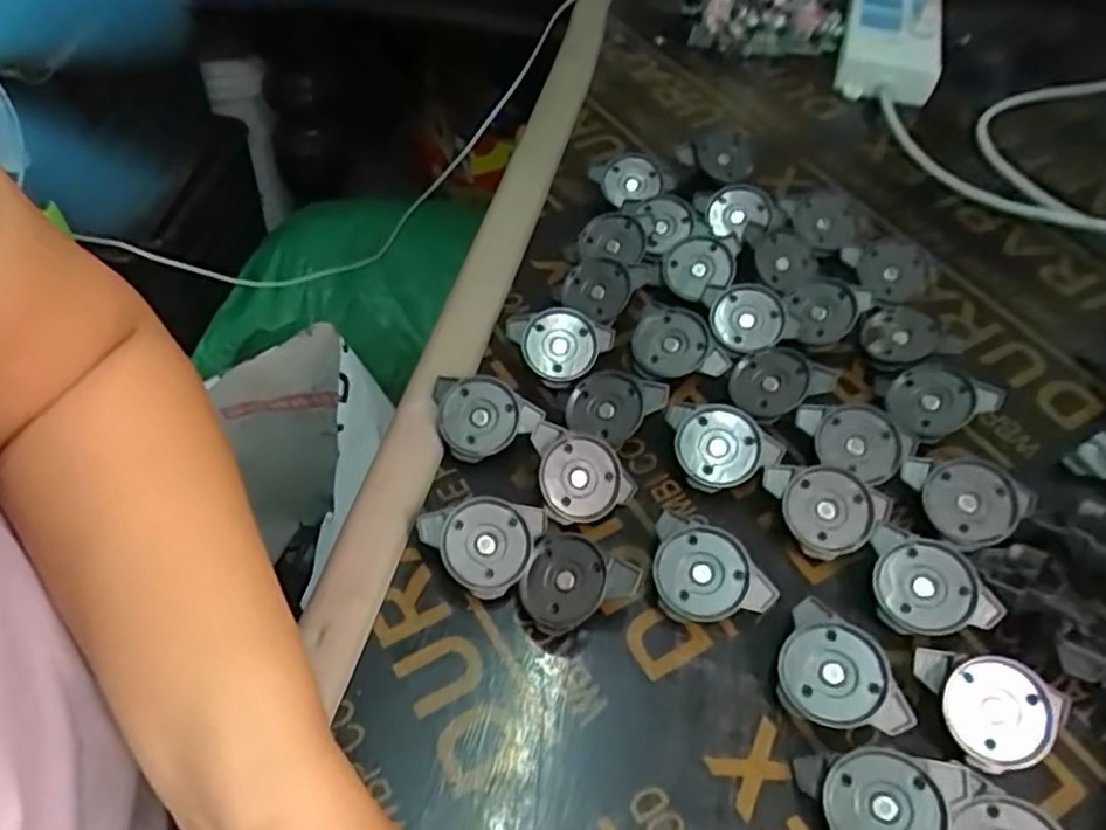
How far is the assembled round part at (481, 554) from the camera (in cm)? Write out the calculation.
Edges: (415, 527), (546, 527)
True span ≈ 6.2 cm
Apparent span = 546 - 415 = 131 px
Focal length ≈ 770 px
Distance = focal length × true span / apparent span = 770 × 6.2 / 131 = 36.4 cm
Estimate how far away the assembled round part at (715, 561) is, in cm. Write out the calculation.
Edges: (655, 586), (777, 587)
True span ≈ 5.7 cm
Apparent span = √((777 - 655)² + (587 - 586)²) = 122 px
Distance = focal length × true span / apparent span = 770 × 5.7 / 122 = 36.0 cm
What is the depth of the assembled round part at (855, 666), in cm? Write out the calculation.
Edges: (784, 639), (913, 727)
True span ≈ 6.7 cm
Apparent span = √((913 - 784)² + (727 - 639)²) = 156 px
Distance = focal length × true span / apparent span = 770 × 6.7 / 156 = 33.1 cm
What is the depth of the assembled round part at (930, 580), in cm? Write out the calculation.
Edges: (871, 572), (1006, 613)
True span ≈ 6.6 cm
Apparent span = √((1006 - 871)² + (613 - 572)²) = 141 px
Distance = focal length × true span / apparent span = 770 × 6.6 / 141 = 36.0 cm
